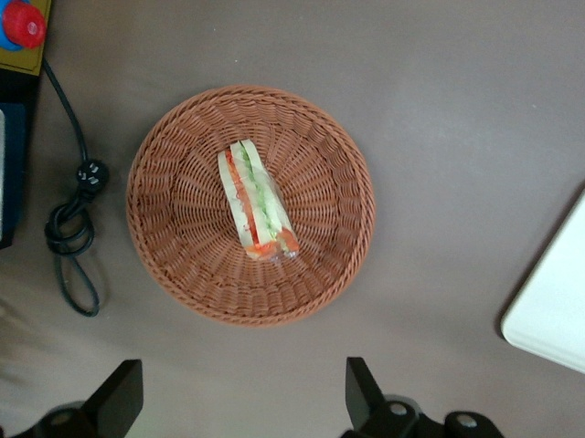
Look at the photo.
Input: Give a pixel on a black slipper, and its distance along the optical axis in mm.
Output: not visible
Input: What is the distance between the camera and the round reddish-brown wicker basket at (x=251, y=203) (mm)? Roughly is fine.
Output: around 365 millimeters
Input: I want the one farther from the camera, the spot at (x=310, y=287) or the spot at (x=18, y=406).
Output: the spot at (x=18, y=406)
